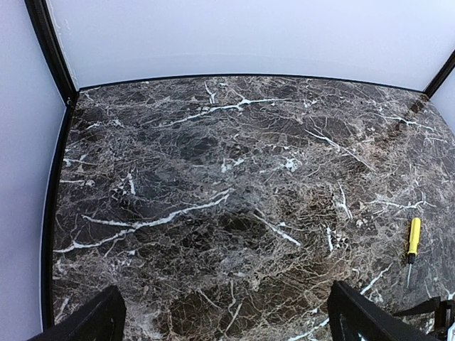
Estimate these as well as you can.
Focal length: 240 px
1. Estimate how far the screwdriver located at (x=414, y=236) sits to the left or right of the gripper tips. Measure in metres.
0.355 m right.
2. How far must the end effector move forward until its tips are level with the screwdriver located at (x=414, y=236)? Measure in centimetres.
~20.5 cm.
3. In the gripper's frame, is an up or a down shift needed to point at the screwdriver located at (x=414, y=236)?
Down.
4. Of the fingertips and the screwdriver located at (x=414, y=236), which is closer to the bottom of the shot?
The fingertips.
